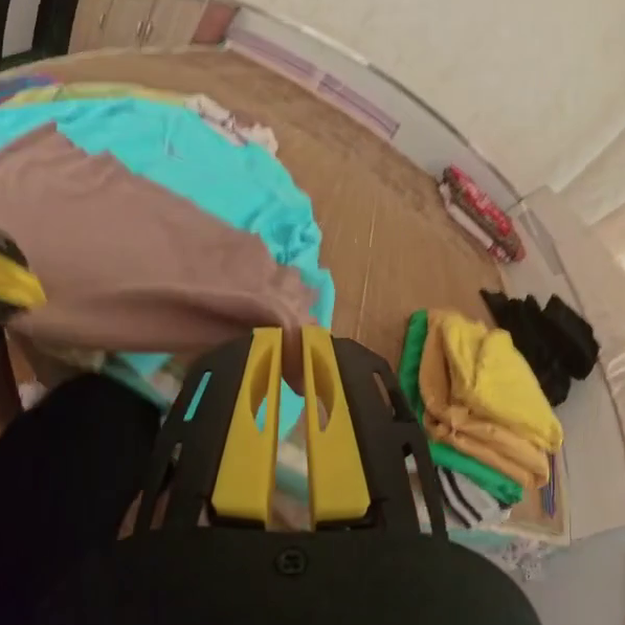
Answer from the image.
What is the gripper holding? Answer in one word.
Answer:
Fabric
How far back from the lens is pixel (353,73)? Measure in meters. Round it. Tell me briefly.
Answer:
Close to 1.50 meters.
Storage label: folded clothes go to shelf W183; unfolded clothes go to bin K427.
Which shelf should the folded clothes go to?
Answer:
The folded clothes should go to shelf W183.
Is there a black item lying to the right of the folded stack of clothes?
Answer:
Yes, there is.
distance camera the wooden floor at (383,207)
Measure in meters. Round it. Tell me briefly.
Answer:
Looks like 0.94 meters.
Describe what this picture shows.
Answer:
A gripper with yellow jaws pinches a brownish-pink piece of fabric above a spread of clothes, with a folded stack of colourful clothes off to the right.
